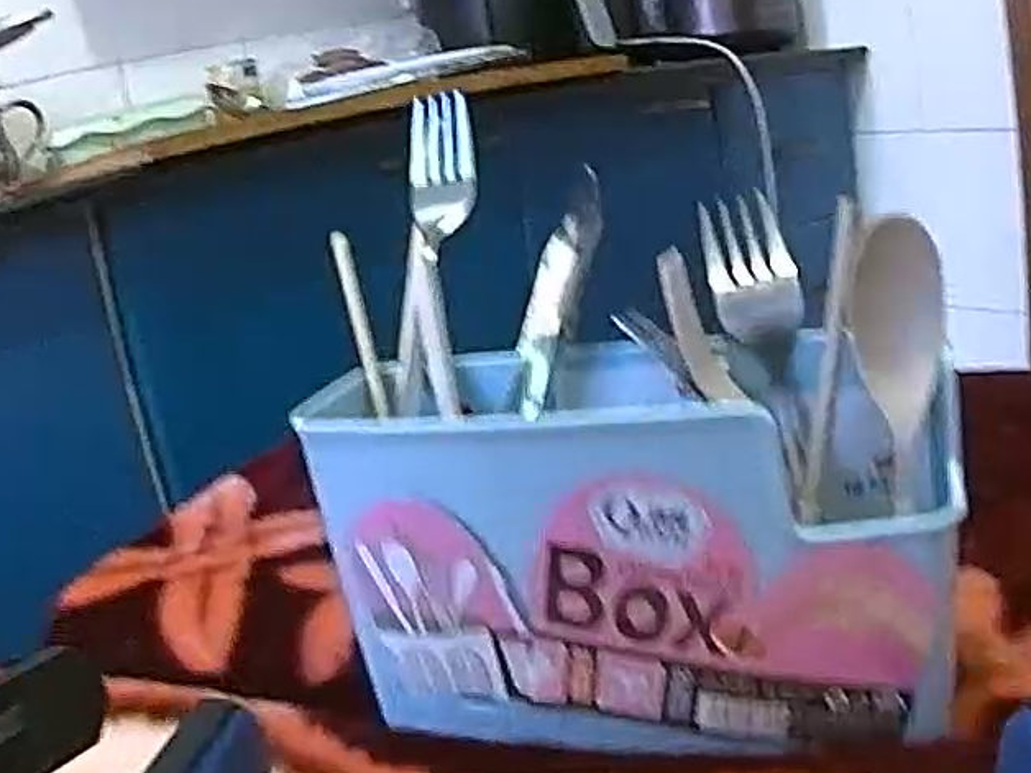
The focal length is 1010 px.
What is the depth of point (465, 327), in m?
1.04
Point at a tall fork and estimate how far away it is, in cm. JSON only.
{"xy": [439, 127], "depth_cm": 35.8}
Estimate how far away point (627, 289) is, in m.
1.23
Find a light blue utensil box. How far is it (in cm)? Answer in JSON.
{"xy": [603, 571], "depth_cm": 27.3}
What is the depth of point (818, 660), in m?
0.27
